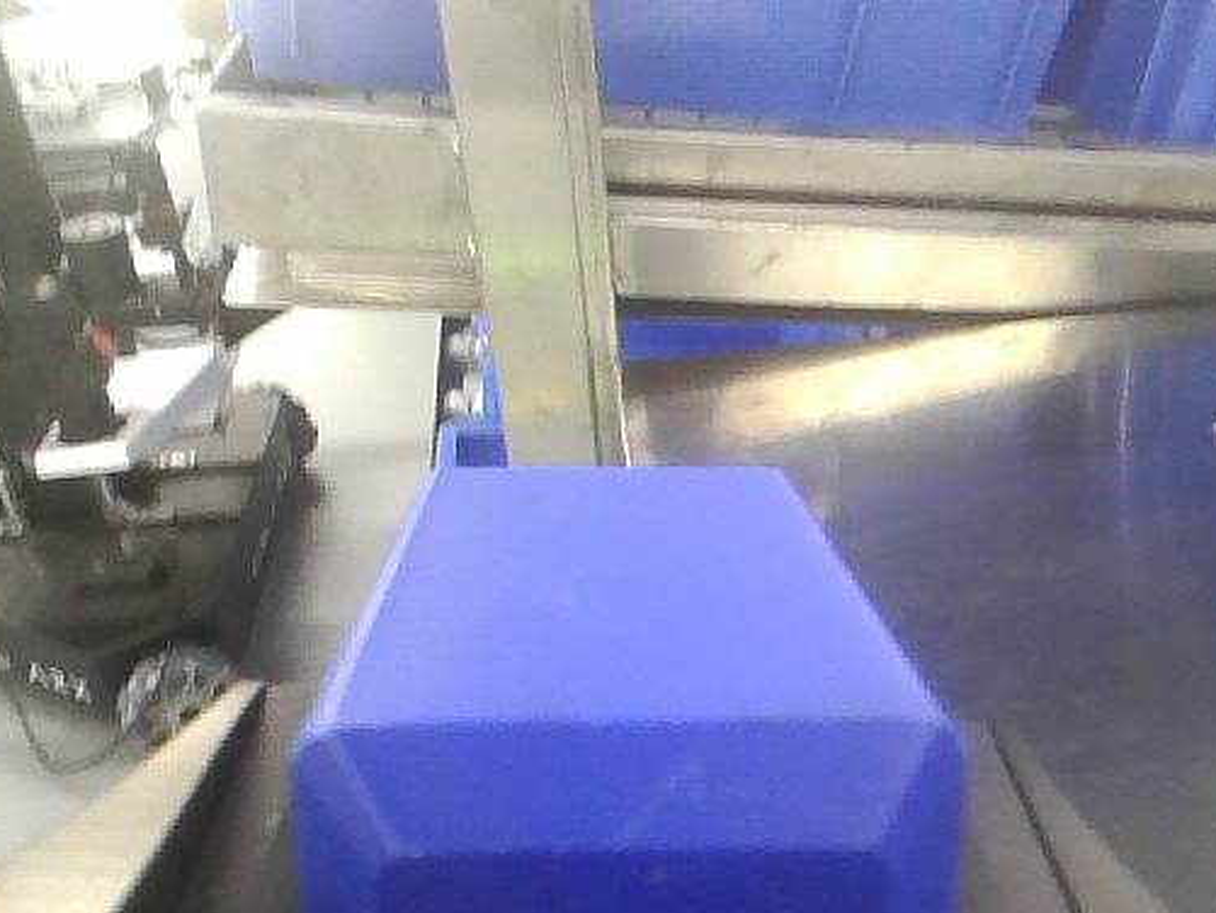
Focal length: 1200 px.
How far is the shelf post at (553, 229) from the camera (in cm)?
55.2
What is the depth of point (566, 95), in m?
0.522
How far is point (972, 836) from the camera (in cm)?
9.3
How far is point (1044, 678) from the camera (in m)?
0.400
